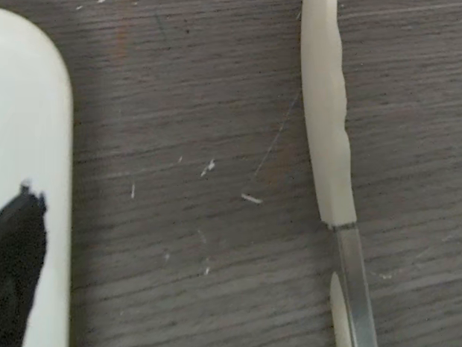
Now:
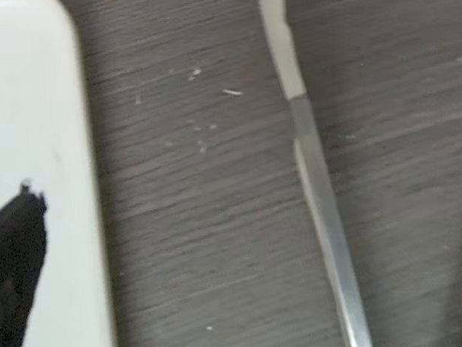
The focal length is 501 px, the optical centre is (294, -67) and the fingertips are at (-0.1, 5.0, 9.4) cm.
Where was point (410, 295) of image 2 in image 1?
out of view
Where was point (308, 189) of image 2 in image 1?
[345, 338]
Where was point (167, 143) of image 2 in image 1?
[163, 255]
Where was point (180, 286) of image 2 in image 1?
out of view
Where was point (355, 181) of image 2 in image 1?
[390, 336]
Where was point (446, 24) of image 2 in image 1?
out of view
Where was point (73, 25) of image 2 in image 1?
[68, 81]
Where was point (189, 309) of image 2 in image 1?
out of view
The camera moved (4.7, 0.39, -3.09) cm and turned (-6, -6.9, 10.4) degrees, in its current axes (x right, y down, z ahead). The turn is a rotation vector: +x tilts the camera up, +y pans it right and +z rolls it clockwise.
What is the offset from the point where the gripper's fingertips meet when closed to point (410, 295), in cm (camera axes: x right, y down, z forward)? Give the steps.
In image 1: out of view, so can't triangulate
Depth by eye: about 18.7 cm
Right of the camera: about 4.4 cm
Down from the camera: about 12.7 cm
Offset = (right, down, depth) - fingertips = (4.4, 12.7, 18.7) - (-0.1, 5.0, 9.4) = (4.5, 7.7, 9.3) cm
Is that point where the fingertips would close? no
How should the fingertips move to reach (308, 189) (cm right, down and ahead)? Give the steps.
In image 1: (345, 338)
Lens distortion: small
Corrected for the turn = (345, 338) rotated by (6, 6.9, -10.4) degrees = (466, 247)
Disparity in x = 466 - 308 = 158 px
Pixels from centre = 466 - 294 = 172 px
Depth = (focal length * move right - pixels from centre * move ahead) / disparity = (501 * 4.7 - 172 * (-3.09)) / 158 = (2354.7 - (-531.48)) / 158 = 2886.18 / 158 = 18.3 cm
Right of the camera: about 0.5 cm
Down from the camera: about 8.7 cm
Offset = (right, down, depth) - fingertips = (0.5, 8.7, 18.3) - (-0.1, 5.0, 9.4) = (0.6, 3.7, 8.9) cm
Is that point where the fingertips would close? no
